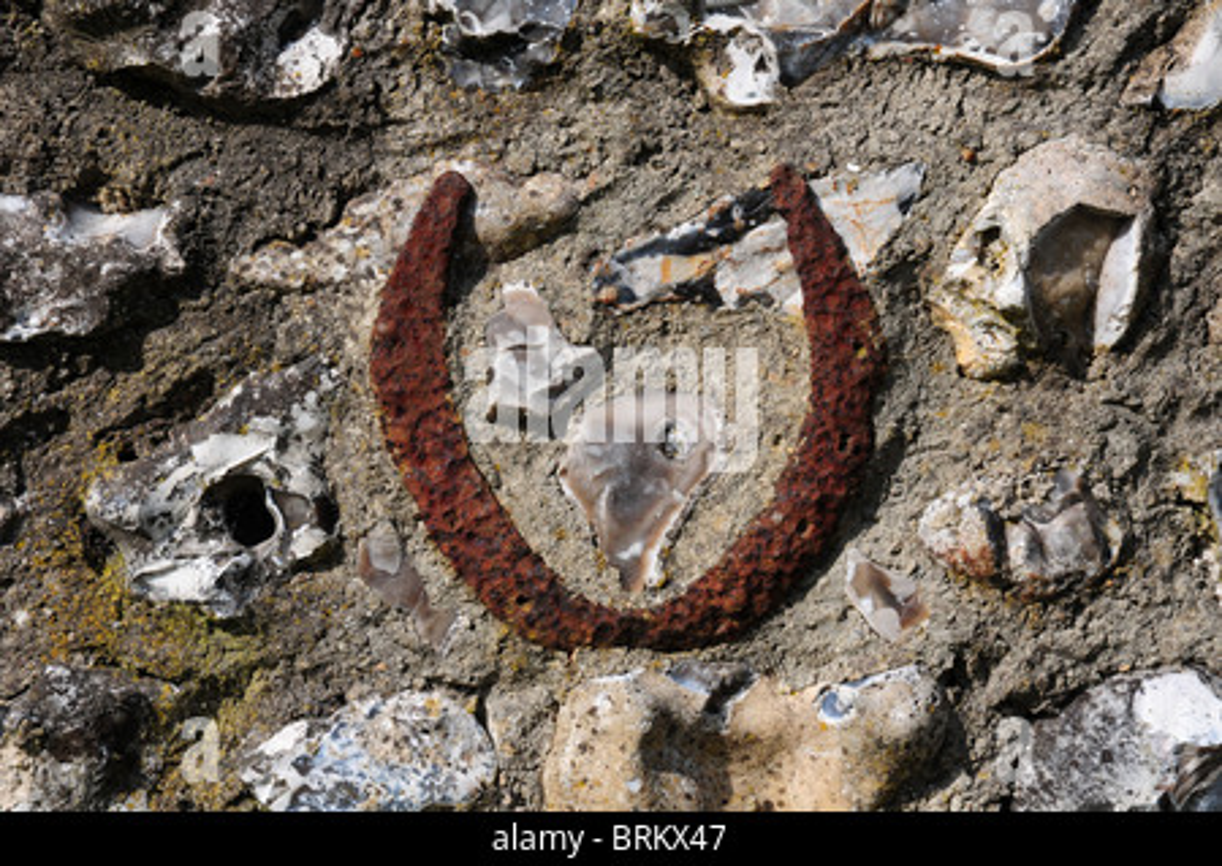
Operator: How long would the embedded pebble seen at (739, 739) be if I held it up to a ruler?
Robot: Approximately 4.0 inches
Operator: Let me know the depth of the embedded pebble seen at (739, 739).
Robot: Approximately 22.1 inches
